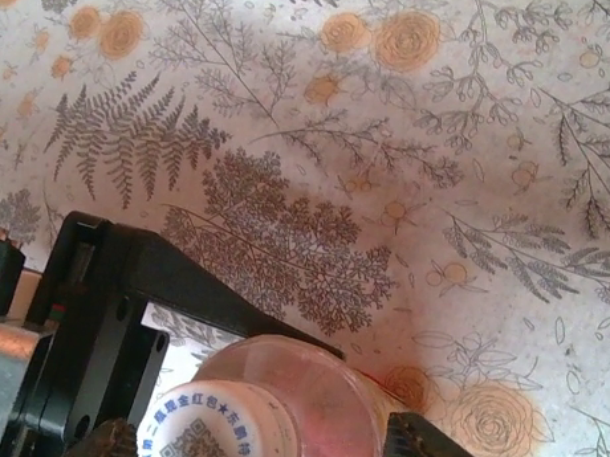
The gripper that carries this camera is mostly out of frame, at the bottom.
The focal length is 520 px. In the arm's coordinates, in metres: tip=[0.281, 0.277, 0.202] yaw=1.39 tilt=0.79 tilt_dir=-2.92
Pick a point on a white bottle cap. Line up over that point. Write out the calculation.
White bottle cap: pixel (218, 443)
Going straight down, the gripper lands at: (300, 432)
Gap right in the picture ≈ -0.013 m
Gap up in the picture ≈ -0.001 m
Picture right, in the arm's axes = (cos(yaw), sin(yaw)) = (cos(1.39), sin(1.39)) = (0.180, 0.984)
Picture up, in the arm's axes = (-sin(yaw), cos(yaw)) = (-0.984, 0.180)
Move = gap right · picture right + gap up · picture up = -0.013 · (0.180, 0.984) + (-0.001) · (-0.984, 0.180) = (-0.001, -0.013) m
Target = tip + move = (0.281, 0.277) + (-0.001, -0.013) = (0.280, 0.264) m
Length of the move = √((-0.001)² + (-0.013)²) = 0.013 m
Lined up to begin with (within 0.02 m)? 0.013 < 0.02, so yes
